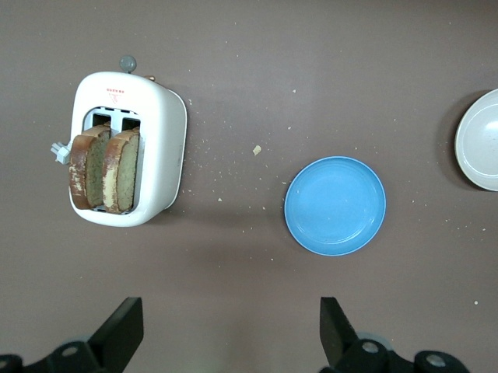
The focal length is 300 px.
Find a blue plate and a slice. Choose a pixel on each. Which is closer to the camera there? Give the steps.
Blue plate: pixel (334, 210), depth ≈ 60.4 cm
Slice: pixel (89, 144), depth ≈ 36.8 cm
Comparison: 36.8 < 60.4
Answer: slice
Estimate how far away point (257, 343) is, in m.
0.653
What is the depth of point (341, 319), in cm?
12.4
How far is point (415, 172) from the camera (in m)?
0.597
